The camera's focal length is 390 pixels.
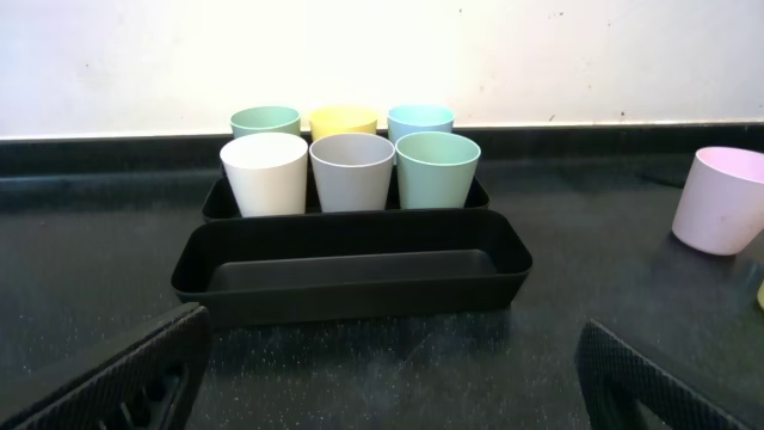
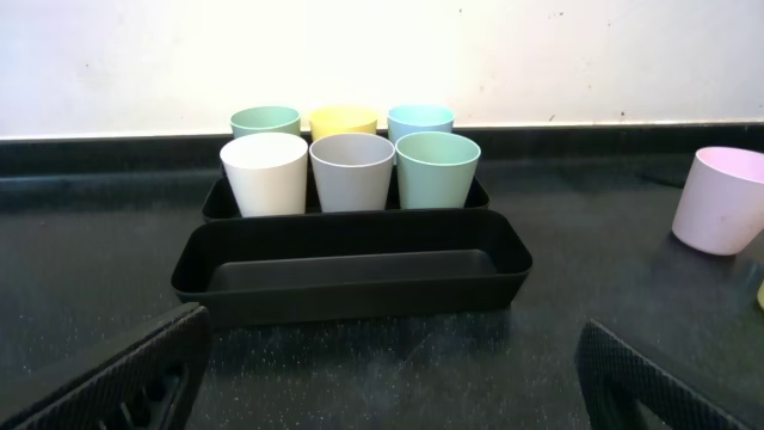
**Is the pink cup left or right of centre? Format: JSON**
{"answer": "right"}

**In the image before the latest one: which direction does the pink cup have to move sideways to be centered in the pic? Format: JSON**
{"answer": "left"}

